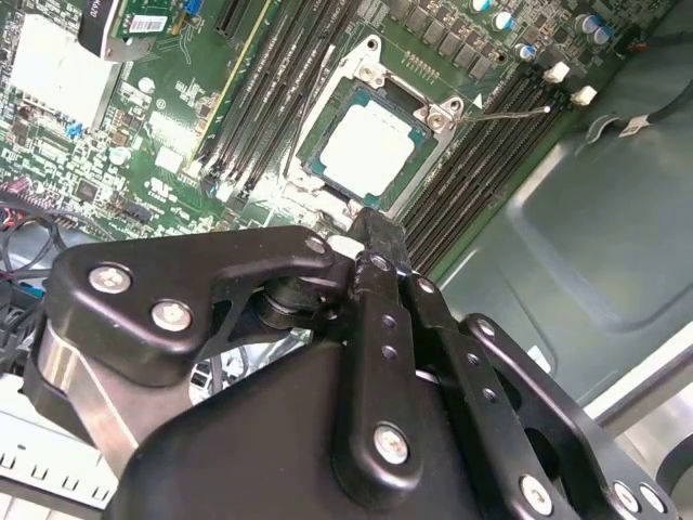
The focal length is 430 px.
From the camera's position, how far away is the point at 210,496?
0.052 m

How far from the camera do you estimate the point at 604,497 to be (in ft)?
0.263

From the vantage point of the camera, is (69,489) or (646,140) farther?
(69,489)

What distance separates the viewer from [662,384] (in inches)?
5.32

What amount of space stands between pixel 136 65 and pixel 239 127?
63mm

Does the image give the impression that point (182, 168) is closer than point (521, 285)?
No

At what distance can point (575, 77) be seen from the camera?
219 mm

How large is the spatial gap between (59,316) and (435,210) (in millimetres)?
227

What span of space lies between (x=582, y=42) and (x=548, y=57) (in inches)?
1.21

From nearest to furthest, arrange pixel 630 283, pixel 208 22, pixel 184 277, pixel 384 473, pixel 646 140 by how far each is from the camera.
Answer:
pixel 384 473
pixel 184 277
pixel 630 283
pixel 646 140
pixel 208 22

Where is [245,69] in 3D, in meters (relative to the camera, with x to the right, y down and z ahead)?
(-0.052, -0.098, 0.224)

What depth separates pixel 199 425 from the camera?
0.061 metres

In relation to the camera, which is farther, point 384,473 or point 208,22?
point 208,22

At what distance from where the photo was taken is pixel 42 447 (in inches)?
9.96

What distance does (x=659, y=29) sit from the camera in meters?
0.219

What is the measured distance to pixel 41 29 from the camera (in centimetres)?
21.5

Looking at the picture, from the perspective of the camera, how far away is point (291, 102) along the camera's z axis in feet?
0.774

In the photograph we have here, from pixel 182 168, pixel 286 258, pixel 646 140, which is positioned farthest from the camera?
pixel 182 168

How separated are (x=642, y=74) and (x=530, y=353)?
15.5 cm

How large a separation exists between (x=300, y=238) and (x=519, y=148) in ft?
0.610

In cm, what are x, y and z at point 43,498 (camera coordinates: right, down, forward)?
(-19.4, 15.6, 27.3)

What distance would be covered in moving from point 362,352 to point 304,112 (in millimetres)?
189

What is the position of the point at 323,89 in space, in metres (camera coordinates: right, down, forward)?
(-0.012, -0.092, 0.235)
